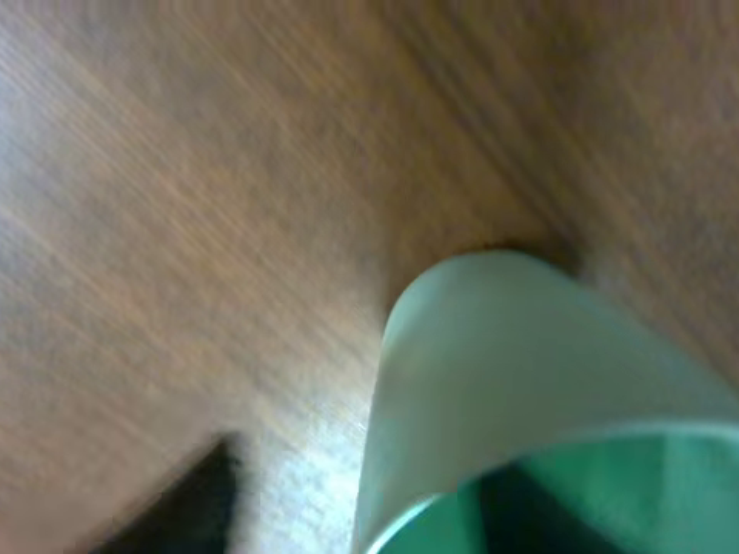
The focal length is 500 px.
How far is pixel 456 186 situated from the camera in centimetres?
13.4

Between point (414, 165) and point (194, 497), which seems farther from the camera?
point (414, 165)

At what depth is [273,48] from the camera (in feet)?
0.39

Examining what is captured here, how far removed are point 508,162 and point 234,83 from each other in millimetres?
72

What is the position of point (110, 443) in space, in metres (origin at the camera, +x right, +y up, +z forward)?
(-0.089, -0.057, 0.168)

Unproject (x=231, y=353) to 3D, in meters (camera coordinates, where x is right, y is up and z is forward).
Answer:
(-0.043, -0.024, 0.154)

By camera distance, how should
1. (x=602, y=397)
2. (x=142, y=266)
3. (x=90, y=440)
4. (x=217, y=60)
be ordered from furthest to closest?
(x=90, y=440)
(x=142, y=266)
(x=217, y=60)
(x=602, y=397)

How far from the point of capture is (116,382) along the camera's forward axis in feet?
0.52

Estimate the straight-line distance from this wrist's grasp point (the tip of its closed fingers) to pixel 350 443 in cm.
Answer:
7.8

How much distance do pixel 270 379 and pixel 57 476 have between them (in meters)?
0.09

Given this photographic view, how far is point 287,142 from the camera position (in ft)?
0.42

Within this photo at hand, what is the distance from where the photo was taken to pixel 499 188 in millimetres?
134

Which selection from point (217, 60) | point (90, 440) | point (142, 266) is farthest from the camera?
point (90, 440)

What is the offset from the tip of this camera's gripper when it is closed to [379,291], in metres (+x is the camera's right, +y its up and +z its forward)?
(0.005, 0.030, 0.051)

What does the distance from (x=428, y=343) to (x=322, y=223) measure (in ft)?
0.17

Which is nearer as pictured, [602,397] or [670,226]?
[602,397]

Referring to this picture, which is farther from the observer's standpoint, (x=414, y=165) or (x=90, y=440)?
(x=90, y=440)

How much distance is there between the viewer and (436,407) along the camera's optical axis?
0.265 ft

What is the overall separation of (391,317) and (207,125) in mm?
72

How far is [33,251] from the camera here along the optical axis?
0.457 ft

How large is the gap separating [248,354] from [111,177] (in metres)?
0.06

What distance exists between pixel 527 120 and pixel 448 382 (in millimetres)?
76

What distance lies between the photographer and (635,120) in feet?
0.42

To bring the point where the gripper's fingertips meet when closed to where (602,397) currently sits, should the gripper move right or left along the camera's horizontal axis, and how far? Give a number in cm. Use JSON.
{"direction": "right", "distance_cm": 3.4}

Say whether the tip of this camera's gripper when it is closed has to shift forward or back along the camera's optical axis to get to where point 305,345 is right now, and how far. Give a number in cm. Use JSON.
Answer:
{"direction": "forward", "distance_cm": 5.8}

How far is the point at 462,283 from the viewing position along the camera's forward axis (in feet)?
0.40

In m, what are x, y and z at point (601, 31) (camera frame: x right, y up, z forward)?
(0.055, 0.059, 0.119)
